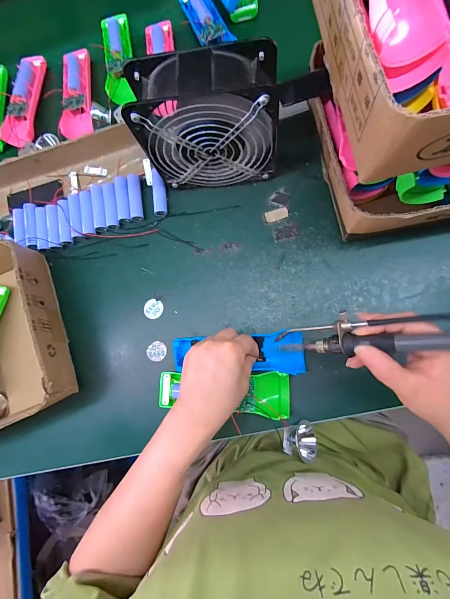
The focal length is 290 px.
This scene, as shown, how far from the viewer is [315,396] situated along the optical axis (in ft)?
1.161

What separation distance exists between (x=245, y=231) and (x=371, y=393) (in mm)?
249

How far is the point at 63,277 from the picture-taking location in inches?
16.98

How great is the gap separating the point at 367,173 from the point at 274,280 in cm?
17.3

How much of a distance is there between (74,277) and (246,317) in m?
0.258

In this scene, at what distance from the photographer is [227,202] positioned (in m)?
0.399

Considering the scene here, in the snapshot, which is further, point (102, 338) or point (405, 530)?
point (102, 338)

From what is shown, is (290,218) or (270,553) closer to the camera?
(270,553)

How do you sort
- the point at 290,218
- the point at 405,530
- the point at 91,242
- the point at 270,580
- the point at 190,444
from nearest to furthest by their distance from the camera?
the point at 270,580, the point at 405,530, the point at 190,444, the point at 290,218, the point at 91,242

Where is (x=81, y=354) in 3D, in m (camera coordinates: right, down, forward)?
(-0.202, 0.078, 0.412)

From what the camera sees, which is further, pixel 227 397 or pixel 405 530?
pixel 227 397

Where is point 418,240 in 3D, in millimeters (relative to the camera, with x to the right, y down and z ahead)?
(235, -72, 354)

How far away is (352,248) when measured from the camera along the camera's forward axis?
1.193 ft

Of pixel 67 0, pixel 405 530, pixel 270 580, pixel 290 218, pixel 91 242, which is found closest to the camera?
pixel 270 580

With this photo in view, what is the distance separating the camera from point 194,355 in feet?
0.963

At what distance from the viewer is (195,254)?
1.309 feet

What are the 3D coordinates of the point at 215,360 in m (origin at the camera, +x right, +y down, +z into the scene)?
(-0.009, 0.058, 0.277)

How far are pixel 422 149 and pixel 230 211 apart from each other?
0.235 m

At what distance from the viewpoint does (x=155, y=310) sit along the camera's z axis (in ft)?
1.298

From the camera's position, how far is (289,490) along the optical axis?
23.7cm

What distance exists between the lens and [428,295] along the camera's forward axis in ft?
1.124

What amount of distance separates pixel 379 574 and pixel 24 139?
65.1 centimetres

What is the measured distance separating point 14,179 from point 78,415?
36.9 cm
